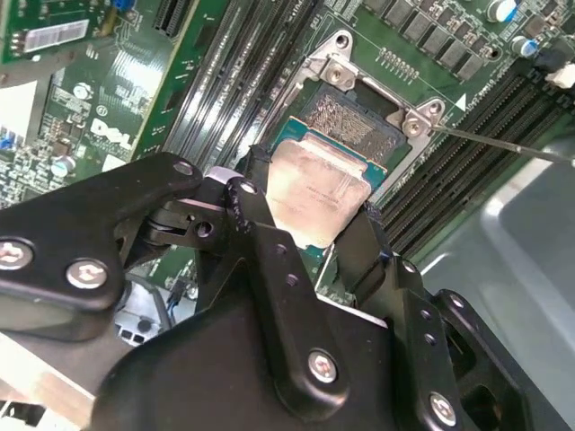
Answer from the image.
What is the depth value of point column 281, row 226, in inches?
6.0
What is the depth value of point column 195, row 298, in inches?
9.8
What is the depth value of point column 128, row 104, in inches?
6.8
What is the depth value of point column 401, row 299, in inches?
3.8
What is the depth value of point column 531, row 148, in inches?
7.1
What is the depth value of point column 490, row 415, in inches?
3.4
